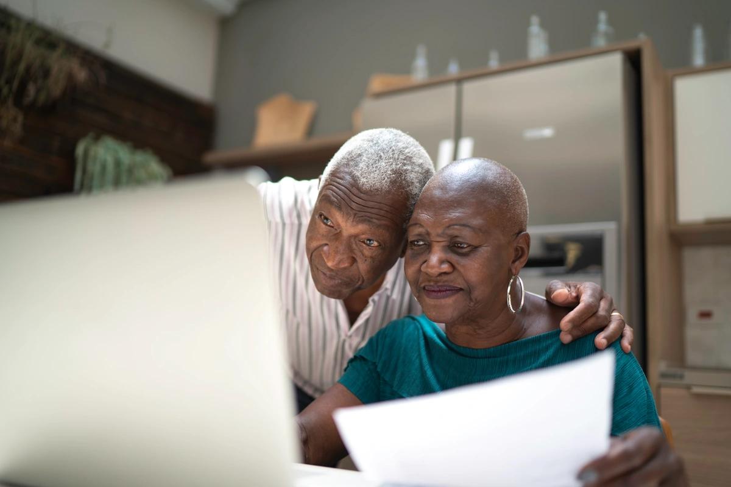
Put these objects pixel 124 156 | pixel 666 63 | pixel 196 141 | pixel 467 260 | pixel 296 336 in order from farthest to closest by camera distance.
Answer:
pixel 196 141 → pixel 124 156 → pixel 666 63 → pixel 296 336 → pixel 467 260

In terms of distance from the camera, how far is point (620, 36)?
3.18 m

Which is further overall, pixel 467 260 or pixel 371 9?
pixel 371 9

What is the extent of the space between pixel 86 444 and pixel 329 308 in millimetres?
975

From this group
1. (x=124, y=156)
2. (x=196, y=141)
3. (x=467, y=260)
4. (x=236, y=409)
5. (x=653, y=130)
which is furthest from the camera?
(x=196, y=141)

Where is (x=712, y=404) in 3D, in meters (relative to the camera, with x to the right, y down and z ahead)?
(1.18, 0.55, 2.21)

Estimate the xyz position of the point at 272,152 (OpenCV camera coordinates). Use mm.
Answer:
(-555, -544, 3885)

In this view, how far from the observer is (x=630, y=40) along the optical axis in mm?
2975

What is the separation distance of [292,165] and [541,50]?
1670 millimetres

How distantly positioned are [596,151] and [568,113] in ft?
0.70

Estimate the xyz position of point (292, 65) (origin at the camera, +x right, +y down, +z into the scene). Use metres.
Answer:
(-0.49, -1.19, 4.36)

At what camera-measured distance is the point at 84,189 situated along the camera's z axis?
12.0ft

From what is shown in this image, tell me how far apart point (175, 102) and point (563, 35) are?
8.13ft

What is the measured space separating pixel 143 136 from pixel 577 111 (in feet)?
8.66

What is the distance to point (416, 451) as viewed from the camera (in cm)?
53

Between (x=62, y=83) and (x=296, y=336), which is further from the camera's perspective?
(x=62, y=83)

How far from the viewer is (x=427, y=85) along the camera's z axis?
3102mm

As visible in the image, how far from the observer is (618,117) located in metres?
2.57

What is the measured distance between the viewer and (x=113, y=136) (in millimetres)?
3879

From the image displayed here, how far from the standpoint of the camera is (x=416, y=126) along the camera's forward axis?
3.07m

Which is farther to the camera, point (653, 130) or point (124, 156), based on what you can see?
point (124, 156)

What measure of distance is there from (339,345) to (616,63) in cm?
178

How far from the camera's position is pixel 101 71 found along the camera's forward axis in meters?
3.78
